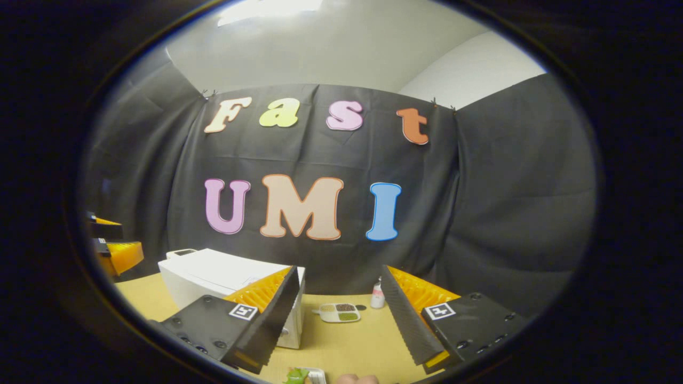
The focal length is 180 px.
[request] Give me the range from the camera to point x=398, y=265.
[reply] Its depth is about 79.7 centimeters.
[request] Quick sanity check: point x=482, y=245 more than 30 centimeters out from the camera? Reply YES or NO.
[reply] YES
[request] camera to point x=415, y=151 longer than camera to point x=309, y=304? Reply YES or NO.
[reply] YES
